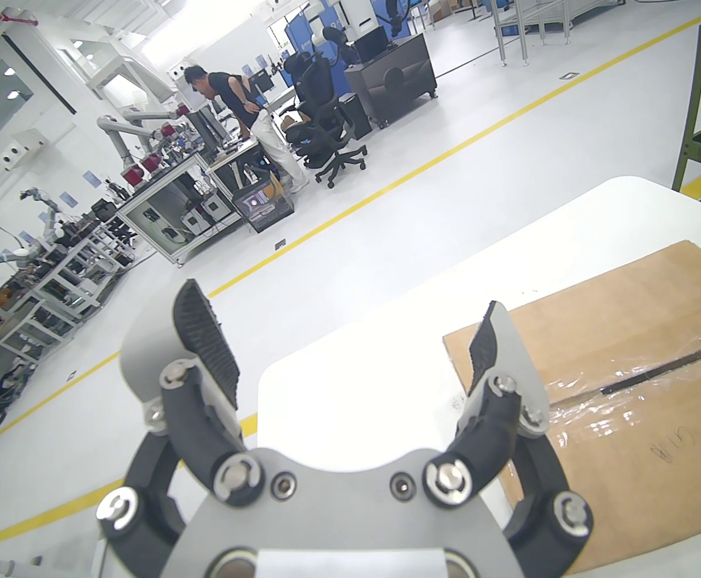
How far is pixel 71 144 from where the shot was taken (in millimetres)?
4111

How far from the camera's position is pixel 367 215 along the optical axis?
7.113 feet

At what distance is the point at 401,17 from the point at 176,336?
4.220 m

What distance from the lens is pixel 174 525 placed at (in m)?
0.068

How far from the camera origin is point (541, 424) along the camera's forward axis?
0.264ft

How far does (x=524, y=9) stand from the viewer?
2.746 metres

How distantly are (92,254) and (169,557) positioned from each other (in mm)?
5434

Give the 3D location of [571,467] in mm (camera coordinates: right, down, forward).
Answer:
(193, 156, 231)

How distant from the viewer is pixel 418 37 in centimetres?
287.0

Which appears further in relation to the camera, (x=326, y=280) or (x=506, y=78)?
(x=506, y=78)

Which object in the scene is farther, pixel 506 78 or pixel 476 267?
pixel 506 78

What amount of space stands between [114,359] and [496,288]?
10.909ft

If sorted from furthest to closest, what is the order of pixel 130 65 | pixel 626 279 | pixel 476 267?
pixel 130 65 > pixel 476 267 > pixel 626 279

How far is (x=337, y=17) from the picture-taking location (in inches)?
117.26

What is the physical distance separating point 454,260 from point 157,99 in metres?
5.282

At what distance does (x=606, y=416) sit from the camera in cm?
24.2

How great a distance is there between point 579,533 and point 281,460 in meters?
0.071

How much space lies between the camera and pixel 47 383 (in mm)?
2967

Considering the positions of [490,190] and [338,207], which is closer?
[490,190]

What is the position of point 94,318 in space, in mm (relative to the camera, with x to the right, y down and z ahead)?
(-3506, 399, 3600)

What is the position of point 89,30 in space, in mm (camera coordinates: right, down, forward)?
(-4202, -4168, 3873)

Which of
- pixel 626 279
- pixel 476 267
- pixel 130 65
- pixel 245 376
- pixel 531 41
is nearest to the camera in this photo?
pixel 626 279

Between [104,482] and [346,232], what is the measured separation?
7.575ft
